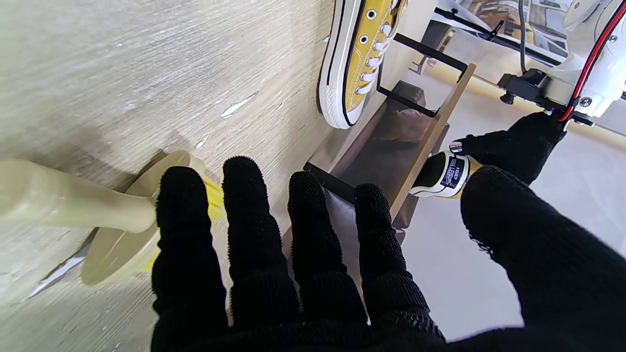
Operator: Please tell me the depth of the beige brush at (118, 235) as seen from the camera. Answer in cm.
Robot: roughly 14.4 cm
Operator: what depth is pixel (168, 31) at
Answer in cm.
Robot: roughly 12.9 cm
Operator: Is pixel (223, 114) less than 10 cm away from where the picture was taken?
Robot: no
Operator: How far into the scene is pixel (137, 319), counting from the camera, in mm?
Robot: roughly 230 mm
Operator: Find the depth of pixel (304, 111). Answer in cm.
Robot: roughly 33.7 cm
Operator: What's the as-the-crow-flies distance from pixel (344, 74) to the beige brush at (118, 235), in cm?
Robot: roughly 25.0 cm
